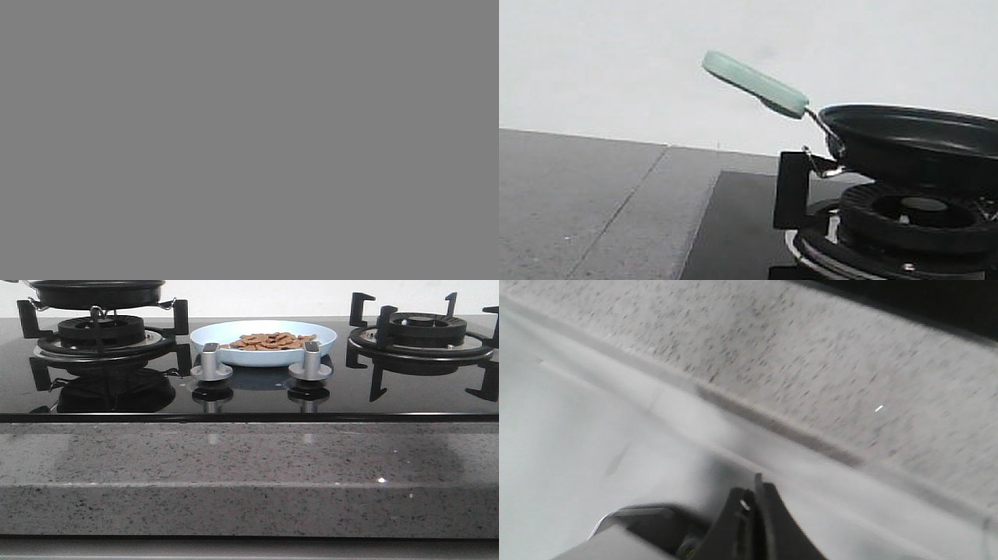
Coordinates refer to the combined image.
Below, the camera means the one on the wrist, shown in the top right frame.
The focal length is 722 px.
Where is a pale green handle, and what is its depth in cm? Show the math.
Location: (756, 81)
Edges: (705, 59), (806, 110)
Span in pixels = √((806 - 705)² + (110 - 59)²) = 113 px
Real span ≈ 6.0 cm
Distance from the camera = focal length × real span / span in pixels = 722 × 6.0 / 113 = 38.3 cm
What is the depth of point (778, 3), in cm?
68.5
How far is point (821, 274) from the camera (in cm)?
42.4
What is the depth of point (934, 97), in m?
0.723
